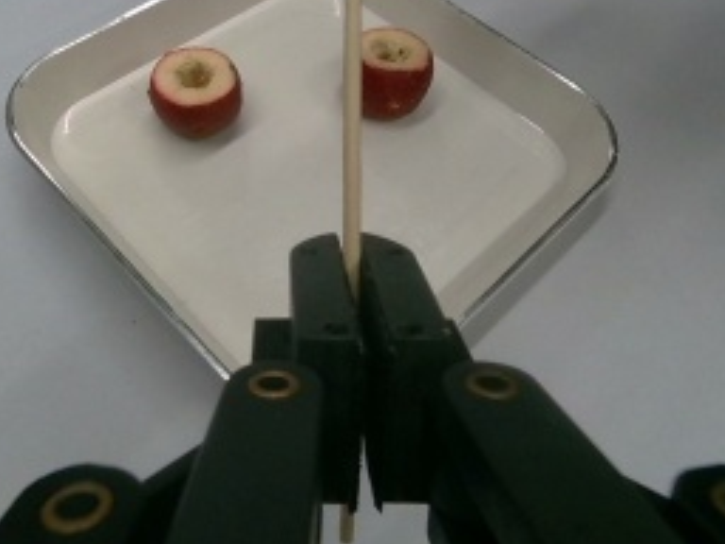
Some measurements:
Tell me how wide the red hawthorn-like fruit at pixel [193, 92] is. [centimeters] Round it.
3 cm
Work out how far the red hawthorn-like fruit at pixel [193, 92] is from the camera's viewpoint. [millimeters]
189 mm
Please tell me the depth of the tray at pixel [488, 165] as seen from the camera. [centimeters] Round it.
20 cm
